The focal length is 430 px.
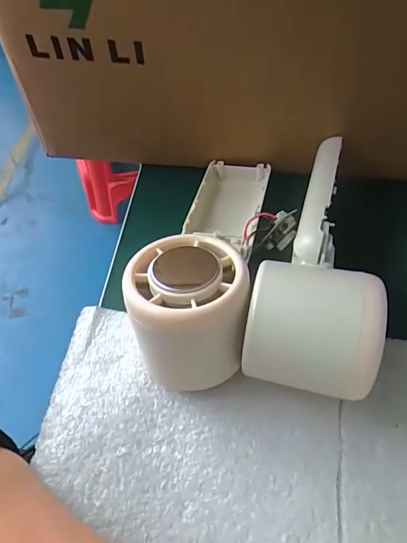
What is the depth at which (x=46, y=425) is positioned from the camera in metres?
0.208

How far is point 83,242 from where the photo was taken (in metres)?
1.287

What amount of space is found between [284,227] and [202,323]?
3.91 inches

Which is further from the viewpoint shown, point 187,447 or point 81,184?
point 81,184

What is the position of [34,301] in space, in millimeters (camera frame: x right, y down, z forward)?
(-442, 79, 1125)

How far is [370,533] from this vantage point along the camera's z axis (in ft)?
0.577

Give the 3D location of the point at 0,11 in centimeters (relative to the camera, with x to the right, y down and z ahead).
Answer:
(-10.9, -14.0, 23.2)

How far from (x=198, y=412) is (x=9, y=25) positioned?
23.0 cm

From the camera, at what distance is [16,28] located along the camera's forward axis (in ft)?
0.780

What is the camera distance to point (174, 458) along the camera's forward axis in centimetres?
19.6

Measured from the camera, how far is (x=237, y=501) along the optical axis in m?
0.185

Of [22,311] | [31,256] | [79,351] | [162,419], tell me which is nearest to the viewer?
[162,419]

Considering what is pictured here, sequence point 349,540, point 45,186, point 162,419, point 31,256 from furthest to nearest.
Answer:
point 45,186 > point 31,256 > point 162,419 > point 349,540

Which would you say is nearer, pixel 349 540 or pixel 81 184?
pixel 349 540

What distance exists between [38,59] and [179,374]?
199 mm

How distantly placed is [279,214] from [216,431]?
0.120m

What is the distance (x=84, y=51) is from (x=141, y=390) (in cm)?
18.8

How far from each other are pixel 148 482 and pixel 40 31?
237 millimetres

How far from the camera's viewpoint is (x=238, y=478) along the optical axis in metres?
0.189

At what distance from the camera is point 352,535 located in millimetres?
176

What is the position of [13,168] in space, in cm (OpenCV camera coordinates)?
(-59.9, -32.6, 136.0)

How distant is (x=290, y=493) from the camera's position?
18.5 cm
